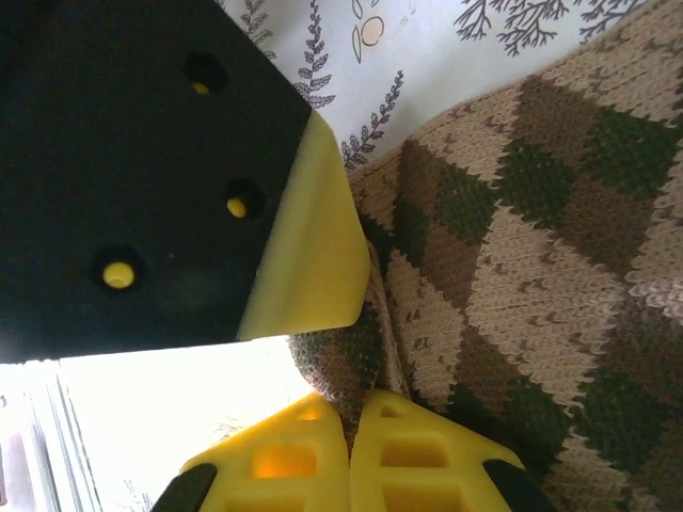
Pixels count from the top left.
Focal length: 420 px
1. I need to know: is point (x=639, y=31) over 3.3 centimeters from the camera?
Yes
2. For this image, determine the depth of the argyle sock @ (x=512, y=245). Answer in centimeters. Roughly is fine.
7 centimeters
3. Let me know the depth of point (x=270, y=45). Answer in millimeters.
132 millimeters
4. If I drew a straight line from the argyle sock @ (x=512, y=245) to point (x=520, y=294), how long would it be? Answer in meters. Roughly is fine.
0.01 meters
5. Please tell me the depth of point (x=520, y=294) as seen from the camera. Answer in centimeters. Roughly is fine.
7 centimeters
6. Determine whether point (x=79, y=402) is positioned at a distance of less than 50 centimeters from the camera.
Yes
